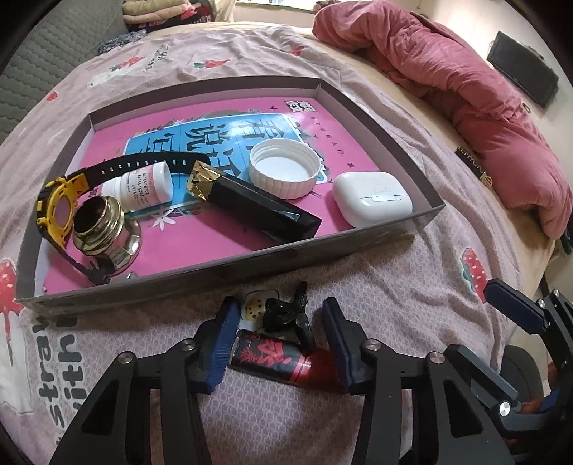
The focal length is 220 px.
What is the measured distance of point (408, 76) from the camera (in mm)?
440

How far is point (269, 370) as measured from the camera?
0.100 metres

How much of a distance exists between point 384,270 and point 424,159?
0.642 ft

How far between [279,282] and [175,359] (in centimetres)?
7.3

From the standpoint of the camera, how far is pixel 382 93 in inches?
14.61

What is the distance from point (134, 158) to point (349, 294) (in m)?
0.178

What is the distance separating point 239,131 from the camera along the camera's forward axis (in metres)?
0.183

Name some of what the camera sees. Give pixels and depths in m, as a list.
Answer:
- shallow grey box (229,259): 0.088 m
- spotted charm (254,311): 0.118 m
- white earbud case (372,200): 0.132 m
- white lid (287,168): 0.154 m
- metal cap (103,232): 0.087 m
- black-and-red lighter (275,358): 0.103 m

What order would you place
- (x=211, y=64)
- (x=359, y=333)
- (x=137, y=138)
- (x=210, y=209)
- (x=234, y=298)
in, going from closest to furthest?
(x=359, y=333)
(x=234, y=298)
(x=210, y=209)
(x=137, y=138)
(x=211, y=64)

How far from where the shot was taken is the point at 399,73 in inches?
18.73

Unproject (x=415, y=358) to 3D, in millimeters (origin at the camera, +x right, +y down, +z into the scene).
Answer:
(54, 46, 70)

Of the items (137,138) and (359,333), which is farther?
(137,138)

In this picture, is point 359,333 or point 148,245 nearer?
point 359,333

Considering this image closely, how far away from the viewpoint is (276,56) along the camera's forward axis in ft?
1.201

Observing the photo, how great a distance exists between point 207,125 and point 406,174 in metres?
0.190

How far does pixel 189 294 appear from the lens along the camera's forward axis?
0.362ft

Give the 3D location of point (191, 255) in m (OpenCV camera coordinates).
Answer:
(-0.052, 0.006, 0.119)

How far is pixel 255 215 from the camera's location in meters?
0.117
